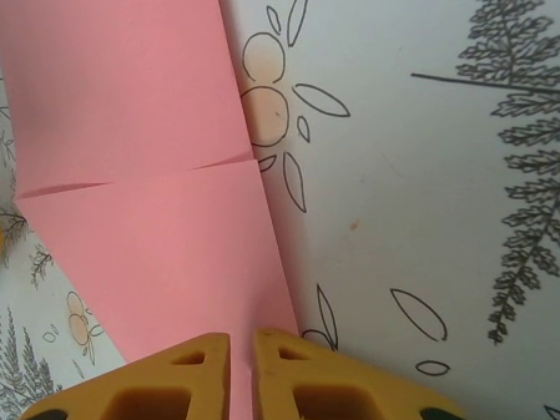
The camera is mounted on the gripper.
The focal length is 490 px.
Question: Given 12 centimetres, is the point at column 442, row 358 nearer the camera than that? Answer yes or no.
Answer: yes

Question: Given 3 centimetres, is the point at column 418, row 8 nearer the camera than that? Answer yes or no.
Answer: no

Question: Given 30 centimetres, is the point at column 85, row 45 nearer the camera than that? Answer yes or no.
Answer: yes

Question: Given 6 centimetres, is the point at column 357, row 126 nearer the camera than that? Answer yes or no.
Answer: no

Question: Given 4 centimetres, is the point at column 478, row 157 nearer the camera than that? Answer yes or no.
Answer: no

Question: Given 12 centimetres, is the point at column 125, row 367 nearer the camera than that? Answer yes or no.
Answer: yes

